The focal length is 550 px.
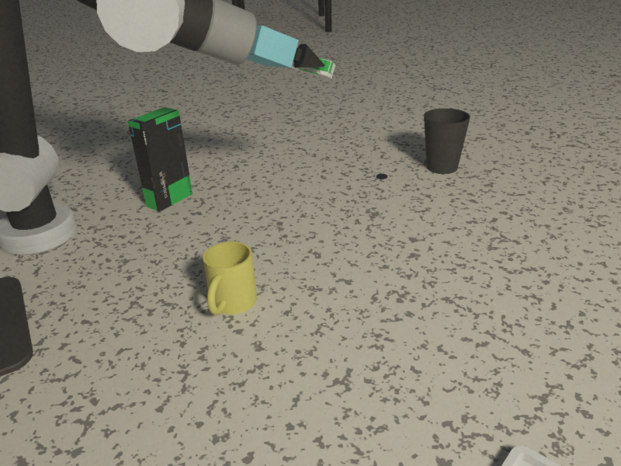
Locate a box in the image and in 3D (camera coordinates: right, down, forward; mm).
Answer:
(161, 158), at (-268, -134, 986)

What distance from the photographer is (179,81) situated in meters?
1.764

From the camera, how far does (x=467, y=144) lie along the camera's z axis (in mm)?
1238

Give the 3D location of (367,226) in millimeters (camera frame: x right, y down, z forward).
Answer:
(98, -11, 947)

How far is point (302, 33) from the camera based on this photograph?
2.335 m

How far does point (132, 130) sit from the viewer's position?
95.6 cm

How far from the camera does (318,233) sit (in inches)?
36.75

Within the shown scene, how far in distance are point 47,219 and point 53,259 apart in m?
0.074

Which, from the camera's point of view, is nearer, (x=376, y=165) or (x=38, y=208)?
(x=38, y=208)

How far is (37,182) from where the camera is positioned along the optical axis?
86.8 centimetres

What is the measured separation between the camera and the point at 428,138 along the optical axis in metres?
1.088

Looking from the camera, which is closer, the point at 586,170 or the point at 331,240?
the point at 331,240

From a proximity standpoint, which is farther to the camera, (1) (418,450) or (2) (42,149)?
(2) (42,149)

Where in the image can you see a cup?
(445,138)

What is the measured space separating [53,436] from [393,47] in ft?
5.937

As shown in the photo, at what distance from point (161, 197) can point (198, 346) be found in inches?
15.56

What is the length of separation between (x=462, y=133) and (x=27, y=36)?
2260mm

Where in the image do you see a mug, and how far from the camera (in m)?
(230, 279), 0.728 m

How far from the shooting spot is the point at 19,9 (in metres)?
0.773

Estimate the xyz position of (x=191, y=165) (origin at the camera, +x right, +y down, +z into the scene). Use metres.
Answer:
(-0.259, -0.146, 1.195)
